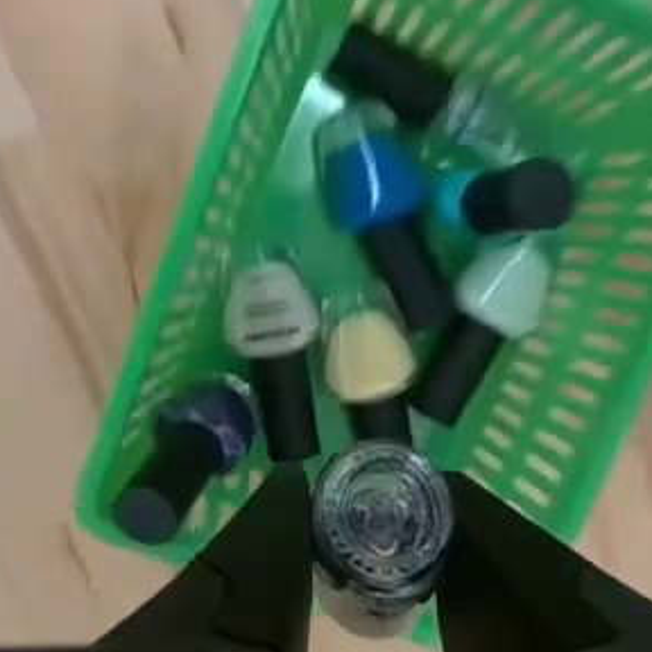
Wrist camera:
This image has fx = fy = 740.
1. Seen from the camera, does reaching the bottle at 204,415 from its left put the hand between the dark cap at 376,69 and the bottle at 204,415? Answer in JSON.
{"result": "no"}
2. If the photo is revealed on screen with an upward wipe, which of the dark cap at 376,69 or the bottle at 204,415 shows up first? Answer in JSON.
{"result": "the bottle"}
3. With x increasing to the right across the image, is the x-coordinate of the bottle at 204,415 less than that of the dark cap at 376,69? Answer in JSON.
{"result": "yes"}
